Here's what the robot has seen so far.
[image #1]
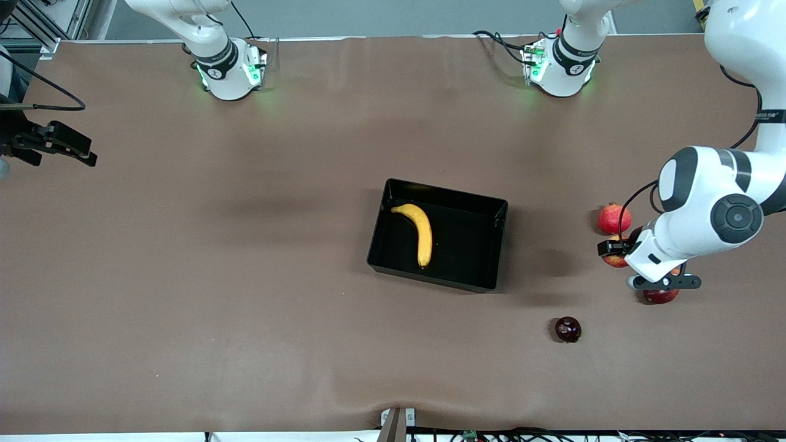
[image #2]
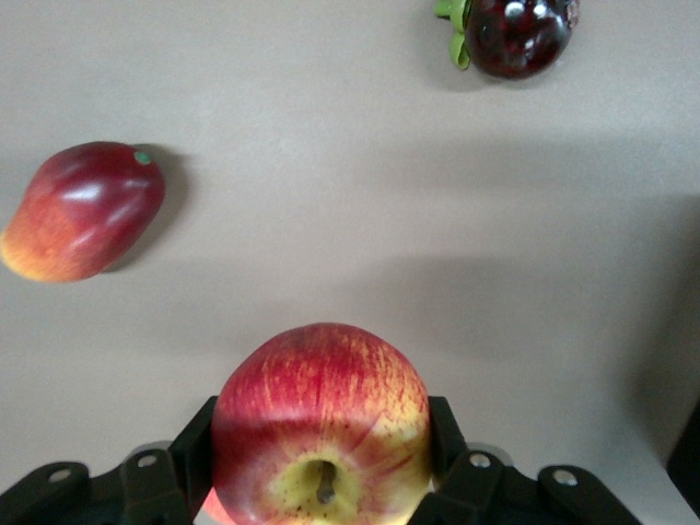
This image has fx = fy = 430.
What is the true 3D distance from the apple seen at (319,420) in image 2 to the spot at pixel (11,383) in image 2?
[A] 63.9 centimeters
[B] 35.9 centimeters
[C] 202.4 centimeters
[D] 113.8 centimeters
B
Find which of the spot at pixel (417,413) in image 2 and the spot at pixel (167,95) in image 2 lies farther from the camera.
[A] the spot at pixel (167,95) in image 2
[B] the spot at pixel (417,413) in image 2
A
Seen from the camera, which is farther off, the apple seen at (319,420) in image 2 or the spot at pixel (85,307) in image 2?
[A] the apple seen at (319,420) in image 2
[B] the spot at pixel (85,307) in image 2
B
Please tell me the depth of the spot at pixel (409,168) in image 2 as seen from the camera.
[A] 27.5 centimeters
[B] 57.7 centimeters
A
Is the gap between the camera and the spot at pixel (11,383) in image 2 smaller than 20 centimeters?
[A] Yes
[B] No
B
